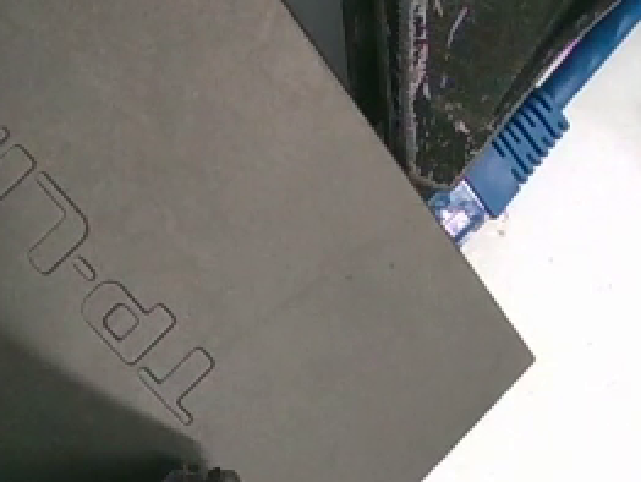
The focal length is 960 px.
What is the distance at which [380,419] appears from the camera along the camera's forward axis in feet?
0.550

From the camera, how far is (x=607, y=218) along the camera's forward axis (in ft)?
0.715

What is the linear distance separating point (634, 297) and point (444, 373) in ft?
0.231

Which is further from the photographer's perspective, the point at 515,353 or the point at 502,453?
the point at 502,453

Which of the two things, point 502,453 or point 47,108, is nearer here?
point 47,108

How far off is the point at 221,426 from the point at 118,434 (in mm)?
17

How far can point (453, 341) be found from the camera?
0.570ft

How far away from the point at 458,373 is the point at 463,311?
0.011 meters

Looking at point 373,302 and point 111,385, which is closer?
point 111,385

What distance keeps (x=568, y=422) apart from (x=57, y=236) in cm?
12.9

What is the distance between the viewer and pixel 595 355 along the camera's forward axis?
220 millimetres

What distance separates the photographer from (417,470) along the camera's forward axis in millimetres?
172

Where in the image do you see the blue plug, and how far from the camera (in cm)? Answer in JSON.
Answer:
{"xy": [510, 155], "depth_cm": 18.3}

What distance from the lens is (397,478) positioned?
0.558 ft

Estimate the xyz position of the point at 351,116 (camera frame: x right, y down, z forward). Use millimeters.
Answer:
(5, -20, 162)

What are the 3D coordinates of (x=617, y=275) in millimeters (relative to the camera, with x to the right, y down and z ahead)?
(65, 8, 221)

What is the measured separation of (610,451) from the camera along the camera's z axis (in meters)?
0.224

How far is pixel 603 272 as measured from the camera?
0.717 ft
